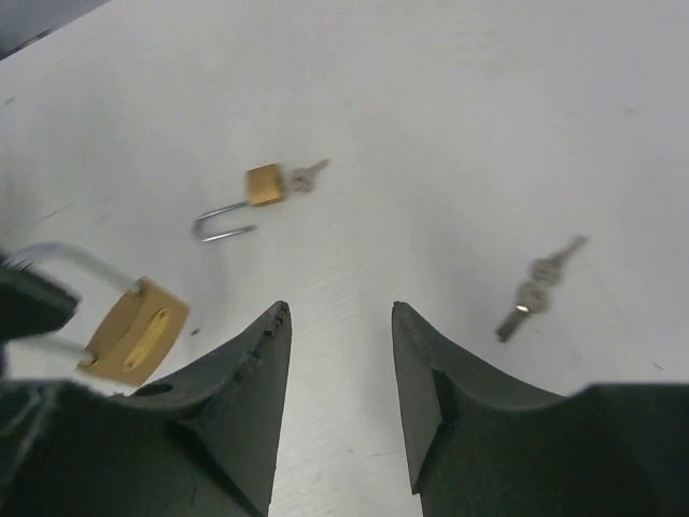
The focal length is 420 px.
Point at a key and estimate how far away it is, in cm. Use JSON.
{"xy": [532, 301], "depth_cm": 27.3}
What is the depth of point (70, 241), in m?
0.365
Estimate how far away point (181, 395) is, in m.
0.068
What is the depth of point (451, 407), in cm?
6.9
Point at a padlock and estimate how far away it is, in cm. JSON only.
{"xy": [132, 339], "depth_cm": 22.6}
